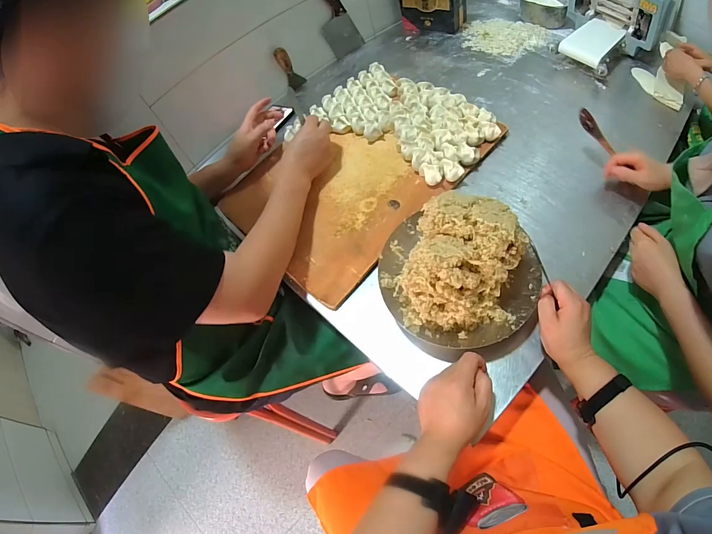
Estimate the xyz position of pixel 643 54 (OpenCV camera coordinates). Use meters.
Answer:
(0.756, -0.632, 0.726)

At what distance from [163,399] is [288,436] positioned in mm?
450

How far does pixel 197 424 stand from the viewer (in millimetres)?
1200

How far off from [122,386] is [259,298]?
27.52 inches

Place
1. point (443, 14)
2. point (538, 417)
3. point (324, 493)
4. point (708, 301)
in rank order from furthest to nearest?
1. point (443, 14)
2. point (324, 493)
3. point (538, 417)
4. point (708, 301)

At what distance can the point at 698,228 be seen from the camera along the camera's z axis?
326mm

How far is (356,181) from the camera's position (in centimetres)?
67.3

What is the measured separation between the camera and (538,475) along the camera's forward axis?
44.3 centimetres

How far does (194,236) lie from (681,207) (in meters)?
0.643

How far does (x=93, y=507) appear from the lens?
3.509 feet

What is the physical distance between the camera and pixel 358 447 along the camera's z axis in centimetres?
106.1

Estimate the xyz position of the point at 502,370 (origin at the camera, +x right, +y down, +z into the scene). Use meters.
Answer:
(0.197, 0.137, 0.483)

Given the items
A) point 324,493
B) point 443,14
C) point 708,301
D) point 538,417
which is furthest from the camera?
point 443,14

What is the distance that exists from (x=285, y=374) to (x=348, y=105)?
0.529m

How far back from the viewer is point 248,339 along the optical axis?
598mm

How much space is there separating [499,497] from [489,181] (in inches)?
19.90

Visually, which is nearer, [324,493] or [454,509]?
[454,509]

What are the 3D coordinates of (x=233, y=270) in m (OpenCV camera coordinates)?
(-0.150, 0.002, 0.457)

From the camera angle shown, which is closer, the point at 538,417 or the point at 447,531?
the point at 447,531

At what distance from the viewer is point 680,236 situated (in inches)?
15.32

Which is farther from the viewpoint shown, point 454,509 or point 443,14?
point 443,14

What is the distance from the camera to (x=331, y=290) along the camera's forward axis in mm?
583

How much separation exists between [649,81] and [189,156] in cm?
111.4
